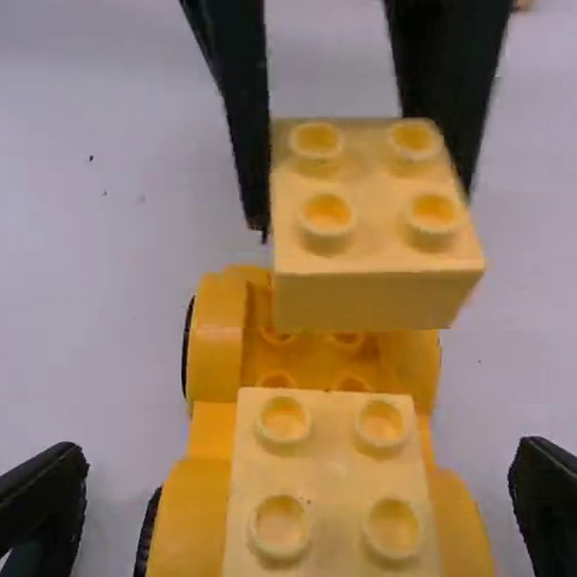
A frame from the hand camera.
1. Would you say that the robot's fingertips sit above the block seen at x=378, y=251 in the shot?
No.
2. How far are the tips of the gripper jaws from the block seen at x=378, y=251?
49 millimeters.
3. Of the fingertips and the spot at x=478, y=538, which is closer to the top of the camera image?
The fingertips.
